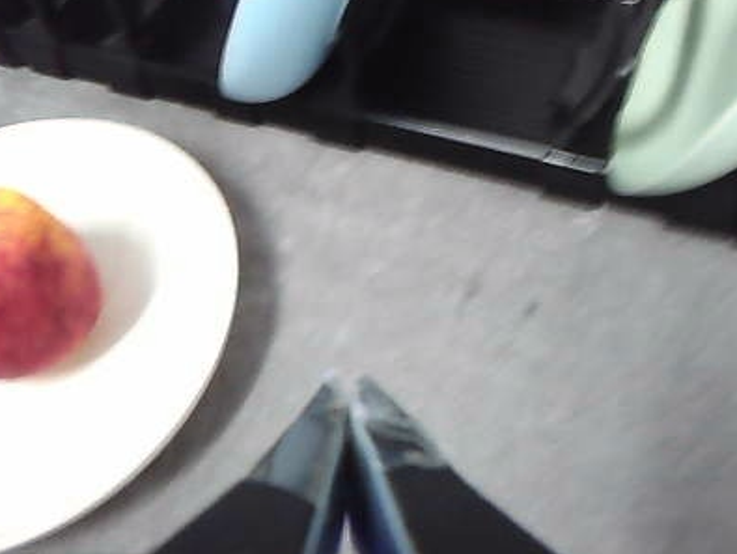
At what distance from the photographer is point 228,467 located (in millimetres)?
316

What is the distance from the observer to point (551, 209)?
0.354m

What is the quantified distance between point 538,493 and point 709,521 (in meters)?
0.055

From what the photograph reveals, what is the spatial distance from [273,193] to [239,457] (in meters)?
0.123

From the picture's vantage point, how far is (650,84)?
359mm

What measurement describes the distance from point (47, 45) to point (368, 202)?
0.191 m

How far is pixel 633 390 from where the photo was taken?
308 mm

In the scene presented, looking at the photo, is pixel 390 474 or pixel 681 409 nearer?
pixel 390 474

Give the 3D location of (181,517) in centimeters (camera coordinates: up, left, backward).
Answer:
(-8.7, 6.8, -30.9)

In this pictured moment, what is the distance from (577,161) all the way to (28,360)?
226 mm

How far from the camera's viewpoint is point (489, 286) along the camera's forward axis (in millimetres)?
339

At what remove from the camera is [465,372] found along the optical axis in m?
0.322

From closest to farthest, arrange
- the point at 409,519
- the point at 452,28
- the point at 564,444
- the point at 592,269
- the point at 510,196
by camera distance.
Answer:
the point at 409,519, the point at 564,444, the point at 592,269, the point at 510,196, the point at 452,28

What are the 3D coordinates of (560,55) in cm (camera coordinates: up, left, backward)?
(10.4, -9.0, -39.2)

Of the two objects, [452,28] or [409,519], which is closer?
[409,519]

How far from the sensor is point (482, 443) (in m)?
0.306

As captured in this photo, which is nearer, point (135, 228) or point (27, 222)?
point (27, 222)

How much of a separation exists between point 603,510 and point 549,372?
52mm

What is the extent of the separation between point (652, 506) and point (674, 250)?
0.337 ft

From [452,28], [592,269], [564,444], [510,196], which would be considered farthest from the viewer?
[452,28]

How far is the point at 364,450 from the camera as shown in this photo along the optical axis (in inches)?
4.19

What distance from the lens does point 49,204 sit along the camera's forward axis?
0.391 meters

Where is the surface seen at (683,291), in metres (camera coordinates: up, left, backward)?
(-0.006, -0.120, -0.326)
